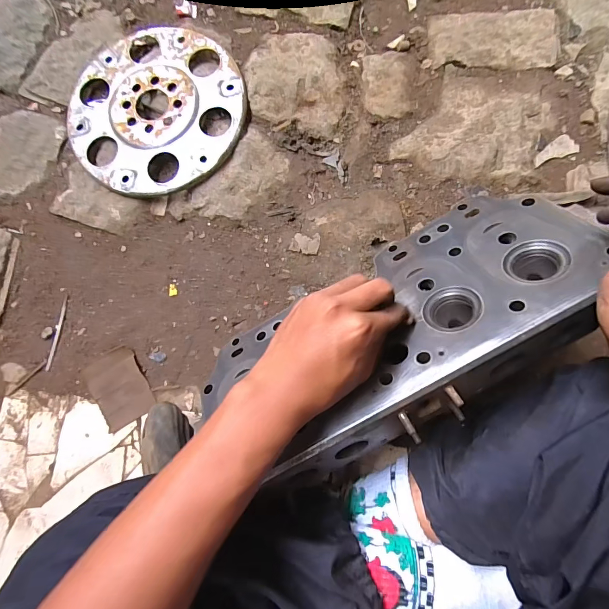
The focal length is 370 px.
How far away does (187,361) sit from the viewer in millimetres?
504

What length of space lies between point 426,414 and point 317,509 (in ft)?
0.478

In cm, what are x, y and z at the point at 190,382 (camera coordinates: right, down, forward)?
(-15.4, 10.6, 49.7)

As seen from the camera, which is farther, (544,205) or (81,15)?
(81,15)

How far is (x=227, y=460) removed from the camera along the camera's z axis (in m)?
0.252

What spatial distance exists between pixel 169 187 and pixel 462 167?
408 mm

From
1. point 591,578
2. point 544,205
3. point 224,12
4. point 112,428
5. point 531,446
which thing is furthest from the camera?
point 224,12

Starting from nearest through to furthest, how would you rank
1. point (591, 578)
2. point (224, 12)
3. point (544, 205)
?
1. point (591, 578)
2. point (544, 205)
3. point (224, 12)

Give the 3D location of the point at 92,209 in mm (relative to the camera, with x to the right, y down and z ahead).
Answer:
(-304, -136, 525)

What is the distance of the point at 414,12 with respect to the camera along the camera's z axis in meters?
0.557

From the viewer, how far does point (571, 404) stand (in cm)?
31.8

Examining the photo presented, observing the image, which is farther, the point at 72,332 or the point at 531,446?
the point at 72,332

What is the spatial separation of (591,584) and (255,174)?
539 mm

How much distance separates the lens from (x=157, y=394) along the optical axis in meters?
0.495

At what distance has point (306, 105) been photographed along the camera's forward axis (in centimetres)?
52.2

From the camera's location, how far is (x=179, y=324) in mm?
511

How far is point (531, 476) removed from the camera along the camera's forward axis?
30.0 centimetres

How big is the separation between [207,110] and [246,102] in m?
0.057

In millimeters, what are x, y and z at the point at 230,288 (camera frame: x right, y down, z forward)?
(-103, -22, 509)

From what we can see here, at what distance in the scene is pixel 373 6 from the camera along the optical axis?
0.564 m

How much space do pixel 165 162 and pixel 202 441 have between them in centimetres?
41.9

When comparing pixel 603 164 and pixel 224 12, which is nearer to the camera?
pixel 603 164

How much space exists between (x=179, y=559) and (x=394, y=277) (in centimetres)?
29.8
